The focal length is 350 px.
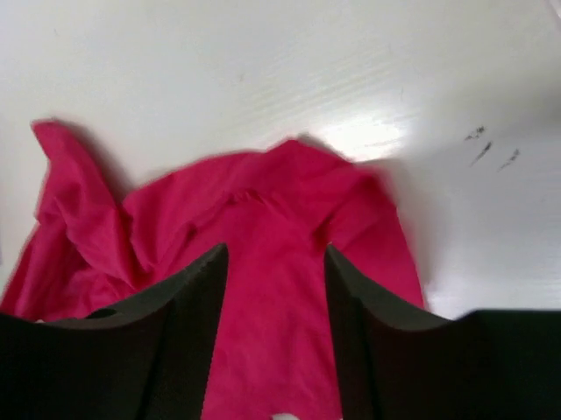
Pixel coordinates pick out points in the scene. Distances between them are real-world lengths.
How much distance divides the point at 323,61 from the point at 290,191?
86mm

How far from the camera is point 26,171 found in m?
0.418

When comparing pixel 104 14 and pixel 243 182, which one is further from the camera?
pixel 104 14

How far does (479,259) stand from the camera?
205mm

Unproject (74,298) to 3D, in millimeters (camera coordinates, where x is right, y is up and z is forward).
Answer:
(-248, -106, 396)

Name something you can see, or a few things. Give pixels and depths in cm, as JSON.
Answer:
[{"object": "cloth", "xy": [263, 219], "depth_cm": 25.7}]

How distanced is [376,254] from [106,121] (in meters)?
0.275

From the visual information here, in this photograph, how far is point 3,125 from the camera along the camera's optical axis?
0.413 m

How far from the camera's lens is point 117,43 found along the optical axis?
0.954 ft

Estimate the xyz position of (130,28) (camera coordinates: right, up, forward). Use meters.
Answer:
(-0.130, 0.147, 0.279)

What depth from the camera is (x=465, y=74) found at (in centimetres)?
18.2

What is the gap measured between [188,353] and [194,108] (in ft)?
0.720

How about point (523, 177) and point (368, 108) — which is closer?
point (523, 177)

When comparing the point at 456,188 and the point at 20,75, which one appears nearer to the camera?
the point at 456,188

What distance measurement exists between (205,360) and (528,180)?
183 mm

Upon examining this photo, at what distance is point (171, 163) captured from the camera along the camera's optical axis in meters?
0.299

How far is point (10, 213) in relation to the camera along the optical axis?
46.8 cm

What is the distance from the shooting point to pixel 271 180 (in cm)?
23.9
